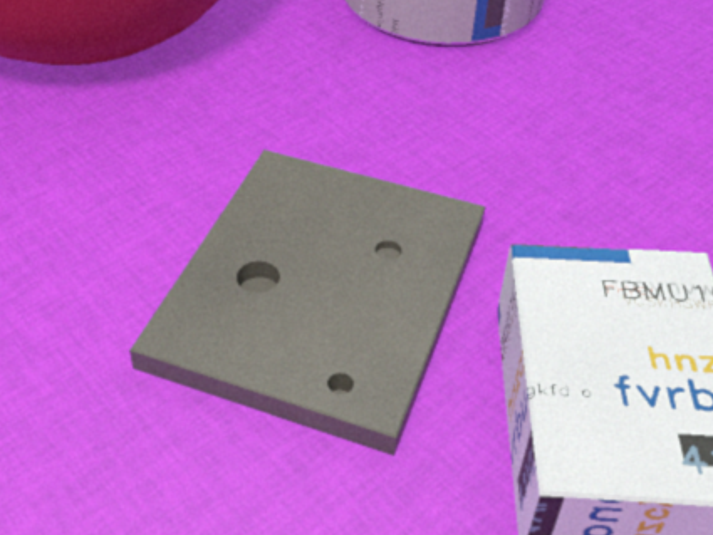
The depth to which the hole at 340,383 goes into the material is 0.8 centimetres.
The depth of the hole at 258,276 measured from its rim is 0.7 centimetres.
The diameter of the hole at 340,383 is 0.7 centimetres.
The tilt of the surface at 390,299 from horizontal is 0°.
